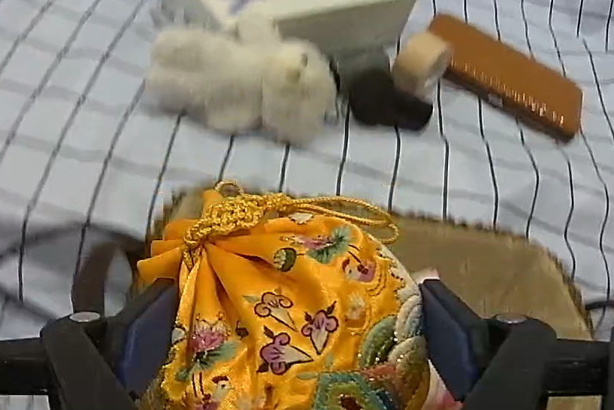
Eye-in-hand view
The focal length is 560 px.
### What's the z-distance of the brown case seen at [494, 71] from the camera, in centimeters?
43.3 cm

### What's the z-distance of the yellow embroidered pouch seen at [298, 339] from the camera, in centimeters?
12.9 cm

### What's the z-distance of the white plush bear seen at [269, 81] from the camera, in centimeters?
31.4 cm

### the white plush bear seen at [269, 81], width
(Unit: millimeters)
67 mm

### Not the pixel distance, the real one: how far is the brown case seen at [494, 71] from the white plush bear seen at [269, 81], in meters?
0.214 m

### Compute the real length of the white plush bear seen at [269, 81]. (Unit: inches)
4.4 in

